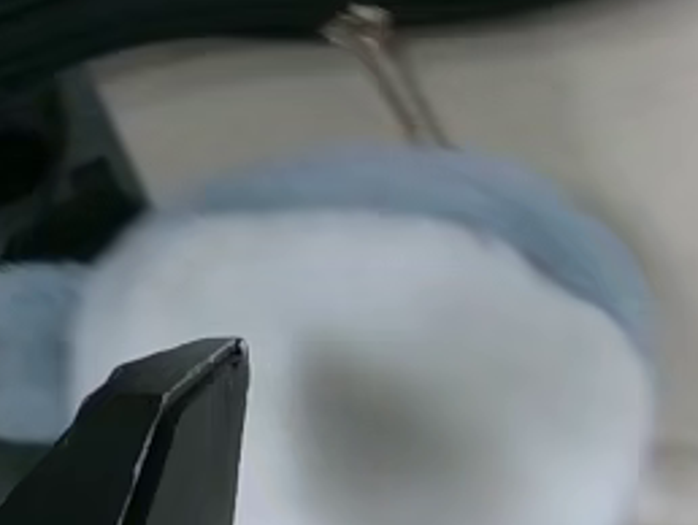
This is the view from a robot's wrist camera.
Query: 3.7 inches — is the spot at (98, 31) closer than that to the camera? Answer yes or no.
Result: No.
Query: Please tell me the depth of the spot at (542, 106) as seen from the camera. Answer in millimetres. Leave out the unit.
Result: 203
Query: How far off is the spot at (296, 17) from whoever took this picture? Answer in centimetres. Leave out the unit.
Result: 20.2
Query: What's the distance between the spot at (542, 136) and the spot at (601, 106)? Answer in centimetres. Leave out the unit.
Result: 1.4
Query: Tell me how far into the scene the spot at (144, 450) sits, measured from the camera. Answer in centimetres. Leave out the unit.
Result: 7.5
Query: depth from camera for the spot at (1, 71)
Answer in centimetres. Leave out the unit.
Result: 19.6
